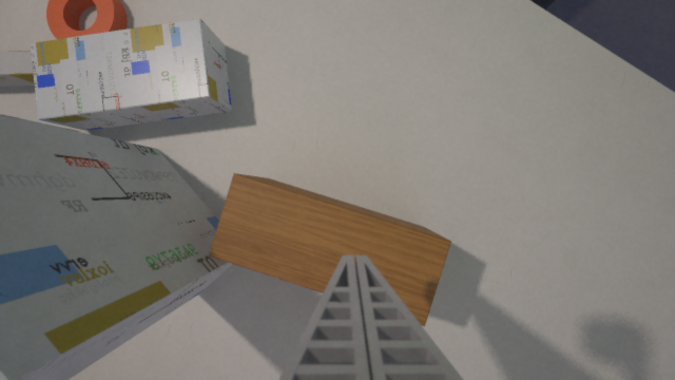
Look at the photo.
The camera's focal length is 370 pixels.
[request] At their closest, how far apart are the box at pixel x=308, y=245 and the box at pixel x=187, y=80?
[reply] about 2.8 inches
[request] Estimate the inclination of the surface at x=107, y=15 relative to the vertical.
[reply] about 90 degrees
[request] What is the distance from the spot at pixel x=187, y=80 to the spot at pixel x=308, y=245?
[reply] about 6.5 inches
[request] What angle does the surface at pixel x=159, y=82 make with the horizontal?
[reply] about 0 degrees
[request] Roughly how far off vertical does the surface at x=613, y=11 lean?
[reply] about 0 degrees
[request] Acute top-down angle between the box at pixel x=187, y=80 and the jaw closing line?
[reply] about 7 degrees
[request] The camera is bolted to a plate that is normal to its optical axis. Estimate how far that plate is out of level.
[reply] about 3 degrees
